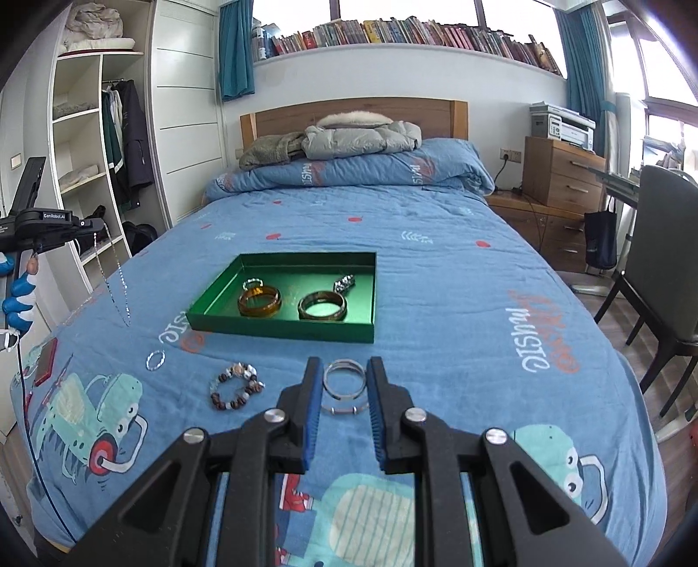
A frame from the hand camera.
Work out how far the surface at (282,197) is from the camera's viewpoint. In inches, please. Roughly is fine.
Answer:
Approximately 45 inches.
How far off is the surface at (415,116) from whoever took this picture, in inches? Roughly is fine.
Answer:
Around 54 inches.
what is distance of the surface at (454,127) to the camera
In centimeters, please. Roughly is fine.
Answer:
The camera is 136 centimeters from the surface at (454,127).
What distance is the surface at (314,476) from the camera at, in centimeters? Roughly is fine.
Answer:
About 21 centimeters.
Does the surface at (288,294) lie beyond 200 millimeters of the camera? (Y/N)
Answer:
Y
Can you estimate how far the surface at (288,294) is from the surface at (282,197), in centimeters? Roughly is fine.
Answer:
The distance is about 81 centimeters.
